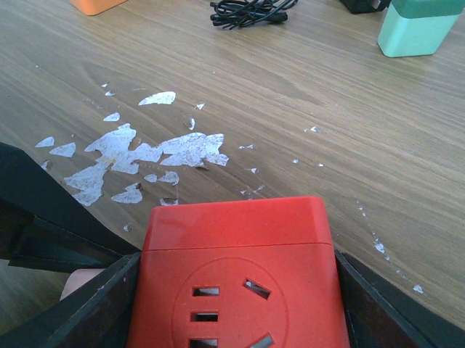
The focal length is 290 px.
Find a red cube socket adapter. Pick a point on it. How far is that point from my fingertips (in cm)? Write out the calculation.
Where the fingertips would meet: pixel (235, 272), depth ≈ 9.6 cm
Red cube socket adapter: pixel (237, 275), depth ≈ 8.0 cm
Ahead = object depth - fingertip depth = 8.0 - 9.6 = -1.6 cm
Right of the fingertips ≈ 0.1 cm
Down from the fingertips ≈ -0.5 cm
Straight-line distance = √(ahead² + right² + down²) = √((-1.6)² + 0.1² + (-0.5)²) = 1.7 cm
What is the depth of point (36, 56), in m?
0.248
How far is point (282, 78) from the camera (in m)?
0.213
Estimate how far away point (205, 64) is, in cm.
22.7
